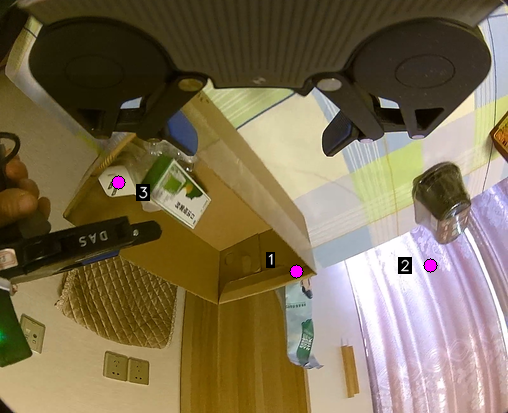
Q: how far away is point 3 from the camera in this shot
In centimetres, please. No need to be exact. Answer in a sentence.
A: It's roughly 29 cm from the lens.
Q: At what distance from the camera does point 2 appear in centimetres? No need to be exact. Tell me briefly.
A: Close to 108 cm.
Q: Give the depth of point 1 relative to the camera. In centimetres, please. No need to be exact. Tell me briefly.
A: 39 cm or so.
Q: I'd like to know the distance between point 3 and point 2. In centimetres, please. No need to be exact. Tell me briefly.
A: Straight line: 148 cm.
